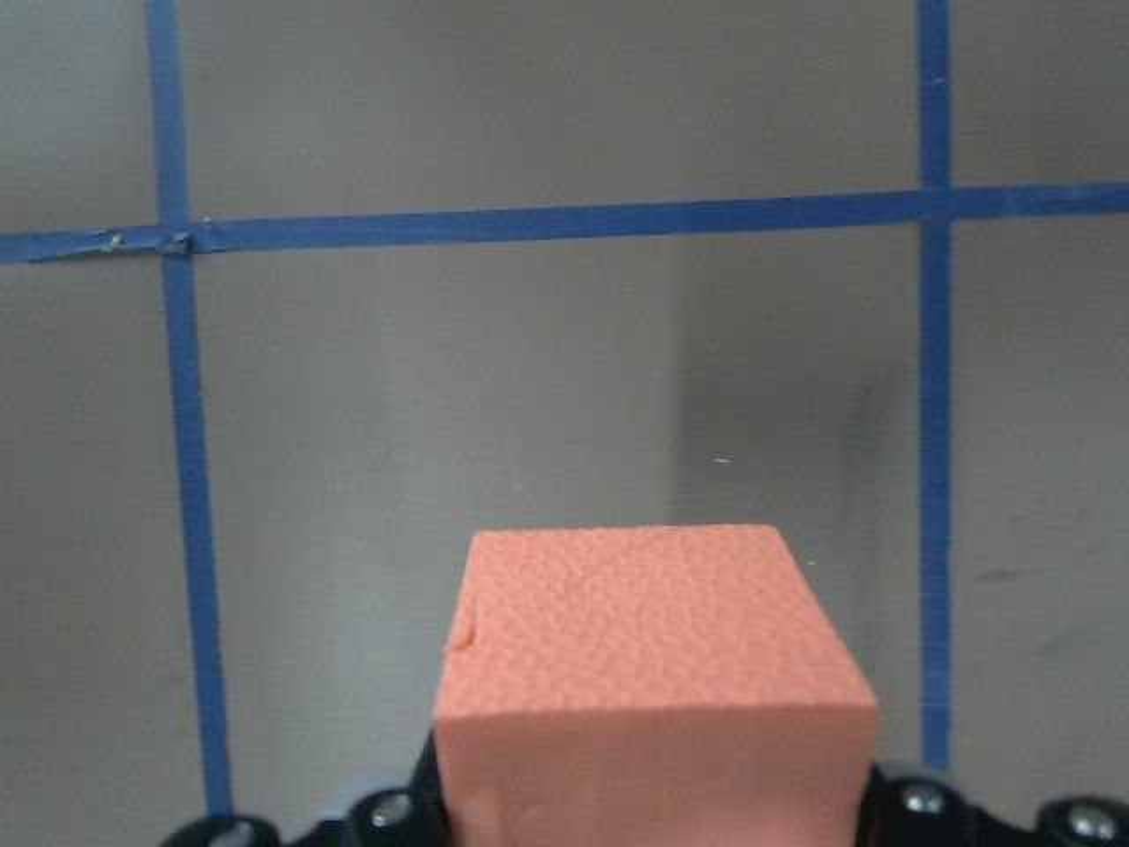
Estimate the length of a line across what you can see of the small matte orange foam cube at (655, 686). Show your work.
Actual span ≈ 5.8 cm
Endpoints: (441, 686), (867, 686)
Span in the image = 867 − 441 = 426 px
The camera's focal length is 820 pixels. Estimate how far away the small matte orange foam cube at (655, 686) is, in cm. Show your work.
Depth = focal length × actual span ÷ span in the image = 820 × 5.8 ÷ 426 = 11.2 cm
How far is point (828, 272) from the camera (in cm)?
25.7
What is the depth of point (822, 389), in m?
0.260
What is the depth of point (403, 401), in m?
0.266
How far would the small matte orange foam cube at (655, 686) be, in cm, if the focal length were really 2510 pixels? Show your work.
Depth = focal length × actual span ÷ span in the image = 2510 × 5.8 ÷ 426 = 34.2 cm
